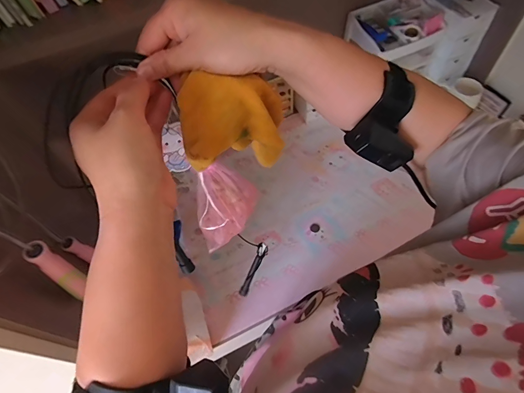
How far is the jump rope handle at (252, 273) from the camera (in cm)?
63.1
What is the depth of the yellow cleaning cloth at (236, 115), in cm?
31.8
